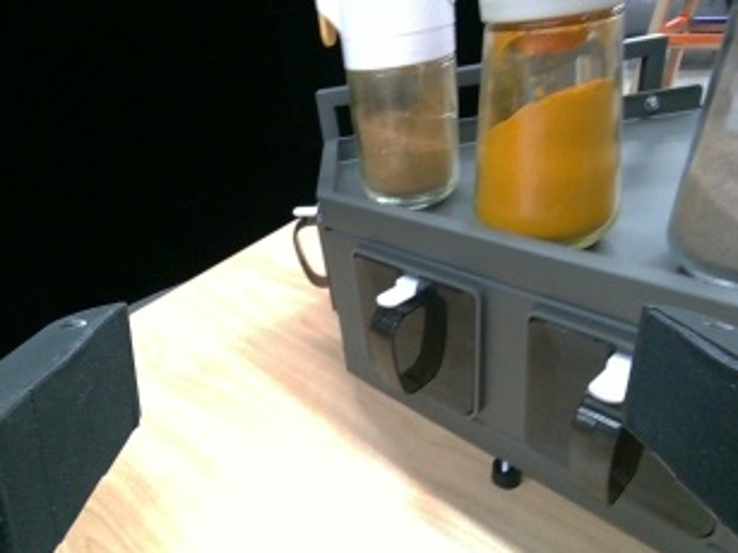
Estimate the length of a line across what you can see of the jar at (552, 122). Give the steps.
True size ~ 5.6 cm
Edges: (479, 120), (619, 124)
Size in the image = sqrt((619 - 479)**2 + (124 - 120)**2) = 140 px
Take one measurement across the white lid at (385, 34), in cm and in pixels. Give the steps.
True size ~ 5.5 cm
Edges: (342, 34), (453, 34)
Size in the image = 453 - 342 = 111 px
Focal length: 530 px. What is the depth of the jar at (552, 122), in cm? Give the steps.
Distance from the camera = focal length * true size / size in the image = 530 * 5.6 / 140 = 21.2 cm
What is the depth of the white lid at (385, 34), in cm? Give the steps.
Distance from the camera = focal length * true size / size in the image = 530 * 5.5 / 111 = 26.3 cm
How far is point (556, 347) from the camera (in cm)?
21.2
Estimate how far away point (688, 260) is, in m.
0.194
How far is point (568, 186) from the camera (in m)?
0.217
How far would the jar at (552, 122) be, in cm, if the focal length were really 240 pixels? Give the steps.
Distance from the camera = focal length * true size / size in the image = 240 * 5.6 / 140 = 9.6 cm
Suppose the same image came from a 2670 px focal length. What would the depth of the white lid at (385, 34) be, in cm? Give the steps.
Distance from the camera = focal length * true size / size in the image = 2670 * 5.5 / 111 = 132.3 cm
